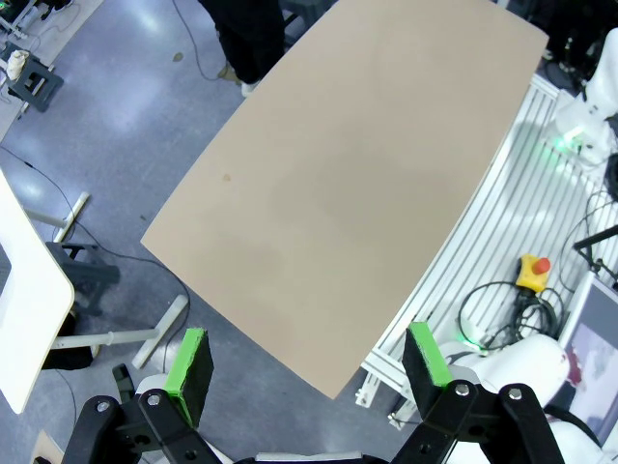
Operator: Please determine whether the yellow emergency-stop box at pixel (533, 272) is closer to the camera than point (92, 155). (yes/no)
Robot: Yes.
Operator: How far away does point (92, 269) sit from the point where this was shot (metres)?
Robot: The camera is 1.59 meters from point (92, 269).
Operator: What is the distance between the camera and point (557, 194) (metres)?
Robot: It's about 0.82 meters away.
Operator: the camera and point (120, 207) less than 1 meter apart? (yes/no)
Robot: No.
